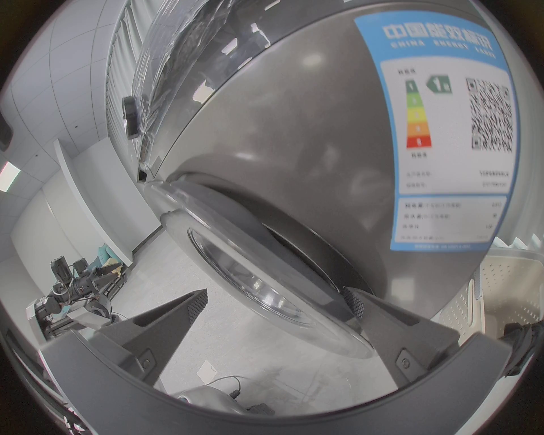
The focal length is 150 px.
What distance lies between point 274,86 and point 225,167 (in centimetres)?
6.4

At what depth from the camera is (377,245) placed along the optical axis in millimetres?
74

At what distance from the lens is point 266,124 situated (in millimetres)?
63

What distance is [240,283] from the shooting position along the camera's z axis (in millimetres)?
395

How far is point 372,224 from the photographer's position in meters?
0.068

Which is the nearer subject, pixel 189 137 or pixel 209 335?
pixel 189 137

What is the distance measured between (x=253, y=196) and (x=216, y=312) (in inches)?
37.09

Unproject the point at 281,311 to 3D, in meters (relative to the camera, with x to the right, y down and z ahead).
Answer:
(0.023, 0.238, 0.336)

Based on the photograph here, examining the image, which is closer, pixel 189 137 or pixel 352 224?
pixel 352 224

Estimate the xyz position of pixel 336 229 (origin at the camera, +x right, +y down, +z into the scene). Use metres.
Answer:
(0.038, 0.007, 0.083)

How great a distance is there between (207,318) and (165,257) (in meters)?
1.443

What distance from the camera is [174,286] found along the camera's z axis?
1.140 metres

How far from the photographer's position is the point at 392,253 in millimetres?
70

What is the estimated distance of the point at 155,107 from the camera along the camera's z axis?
0.085 metres

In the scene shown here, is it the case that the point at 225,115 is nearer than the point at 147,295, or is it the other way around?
the point at 225,115

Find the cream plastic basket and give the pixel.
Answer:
[504, 288]

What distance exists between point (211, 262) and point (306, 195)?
0.365 m

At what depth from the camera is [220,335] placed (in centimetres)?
63.0
